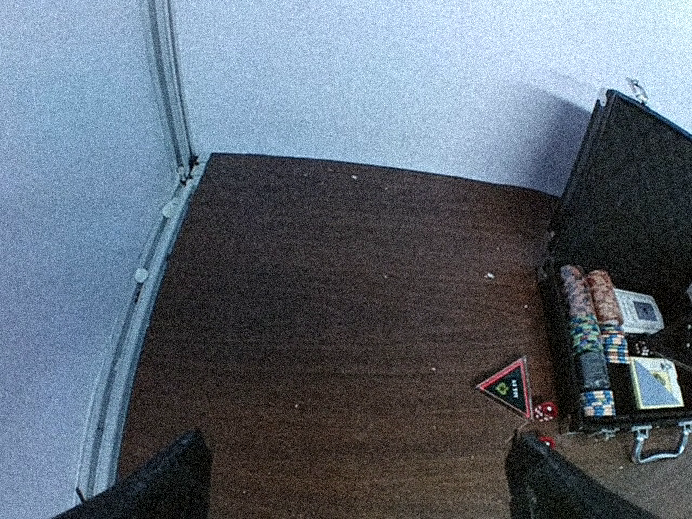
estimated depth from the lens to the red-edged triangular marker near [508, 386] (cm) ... 32.1
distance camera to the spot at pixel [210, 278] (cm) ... 35.2
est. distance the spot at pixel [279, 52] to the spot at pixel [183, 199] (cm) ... 22.3
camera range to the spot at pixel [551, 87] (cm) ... 39.5
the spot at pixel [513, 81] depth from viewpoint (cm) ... 39.7
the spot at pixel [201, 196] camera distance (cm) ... 41.9
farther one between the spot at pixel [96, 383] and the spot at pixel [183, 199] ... spot at pixel [183, 199]
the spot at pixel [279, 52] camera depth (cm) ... 37.9
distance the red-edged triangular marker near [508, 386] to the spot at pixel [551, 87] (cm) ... 38.2
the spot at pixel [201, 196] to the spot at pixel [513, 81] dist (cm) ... 42.3
